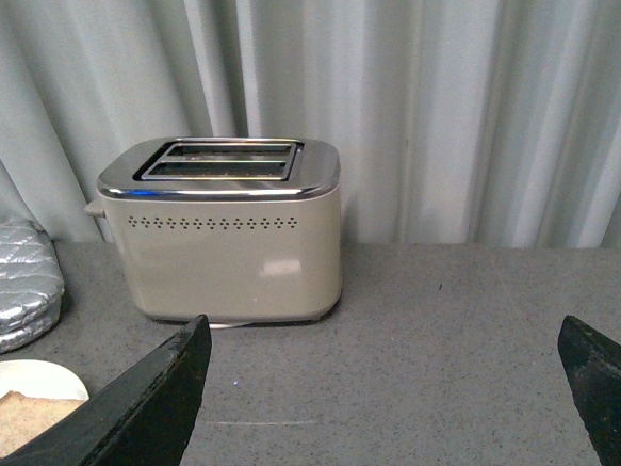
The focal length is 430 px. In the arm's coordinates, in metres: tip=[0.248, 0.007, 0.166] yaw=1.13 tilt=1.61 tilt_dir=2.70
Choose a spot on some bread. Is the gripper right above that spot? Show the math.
Bread: at (27, 417)
Spot straight below the gripper: below the picture
Gap right in the picture ≈ -0.306 m
Gap up in the picture ≈ 0.184 m
Picture right, in the arm's axes = (cos(yaw), sin(yaw)) = (cos(1.13), sin(1.13)) = (0.427, 0.904)
Picture up, in the arm's axes = (-sin(yaw), cos(yaw)) = (-0.904, 0.427)
Move = gap right · picture right + gap up · picture up = -0.306 · (0.427, 0.904) + 0.184 · (-0.904, 0.427) = (-0.297, -0.198) m
New position = tip + move = (0.248, 0.007) + (-0.297, -0.198) = (-0.049, -0.191) m
Length of the move = √((-0.297)² + (-0.198)²) = 0.357 m
Lined up (within 0.02 m)? 0.357 ≥ 0.02, so no
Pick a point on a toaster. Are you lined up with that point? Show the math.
Toaster: at (226, 223)
Spot straight below the gripper: below the picture
Gap right in the picture ≈ -0.125 m
Gap up in the picture ≈ 0.296 m
Picture right, in the arm's axes = (cos(yaw), sin(yaw)) = (cos(1.13), sin(1.13)) = (0.427, 0.904)
Picture up, in the arm's axes = (-sin(yaw), cos(yaw)) = (-0.904, 0.427)
Move = gap right · picture right + gap up · picture up = -0.125 · (0.427, 0.904) + 0.296 · (-0.904, 0.427) = (-0.321, 0.013) m
New position = tip + move = (0.248, 0.007) + (-0.321, 0.013) = (-0.073, 0.020) m
Length of the move = √((-0.321)² + 0.013²) = 0.321 m
Lined up (within 0.02 m)? 0.321 ≥ 0.02, so no
